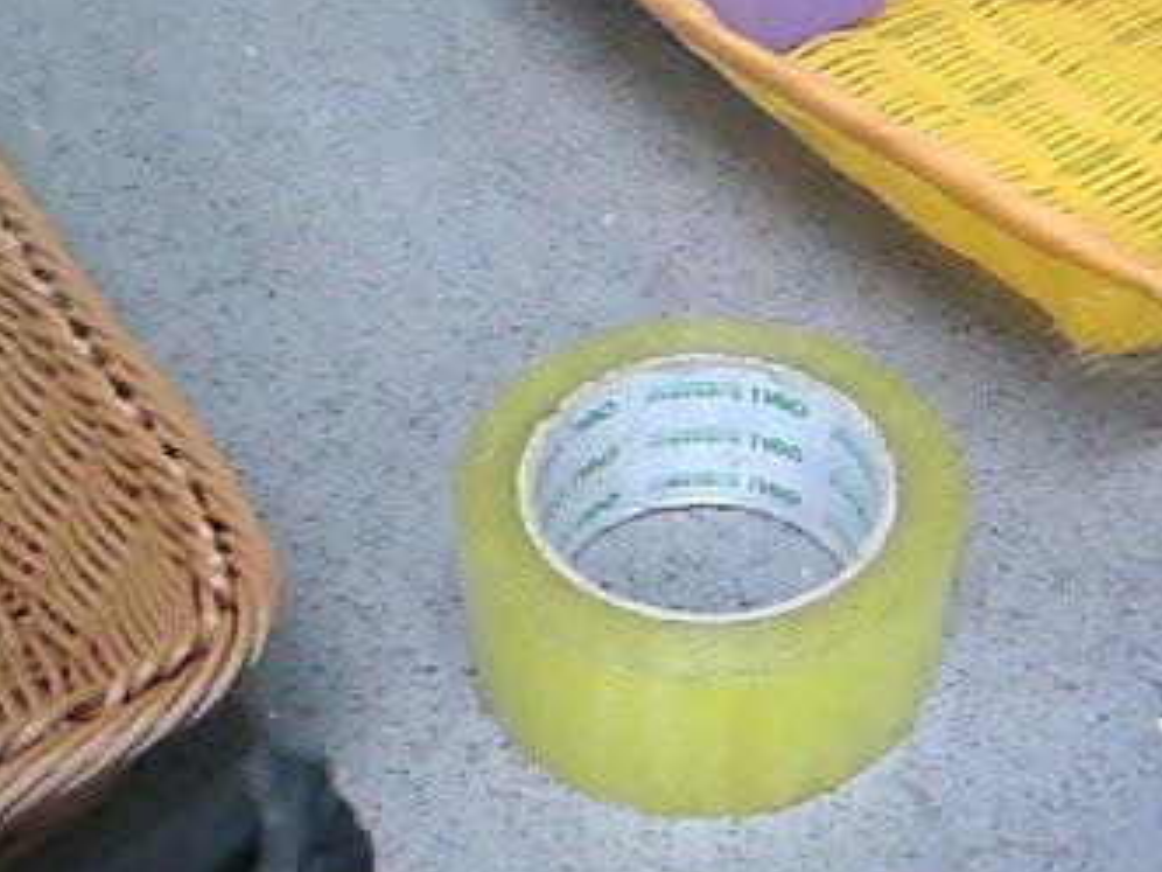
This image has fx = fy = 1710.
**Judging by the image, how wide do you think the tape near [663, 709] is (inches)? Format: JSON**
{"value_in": 4.0}

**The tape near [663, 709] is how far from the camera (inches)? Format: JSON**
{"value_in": 13.5}

